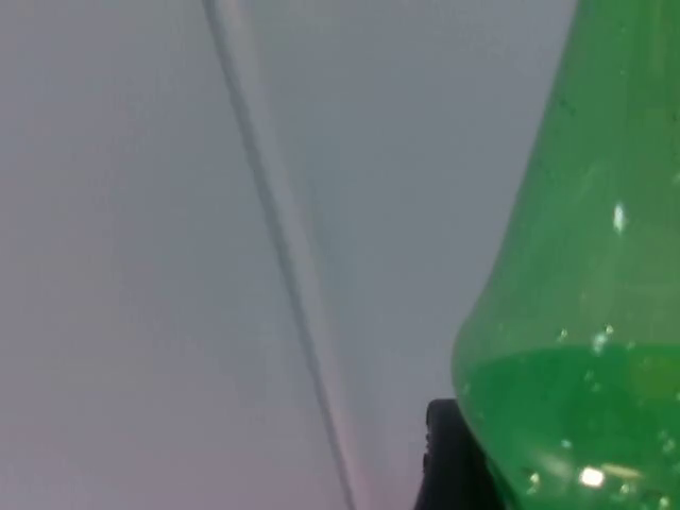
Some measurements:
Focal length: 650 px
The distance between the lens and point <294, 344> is 421 millimeters.
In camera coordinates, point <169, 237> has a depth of 381 millimeters.
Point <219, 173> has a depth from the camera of 376 millimeters.
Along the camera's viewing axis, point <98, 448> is 373 millimeters out.
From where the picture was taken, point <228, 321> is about 399 millimeters away.
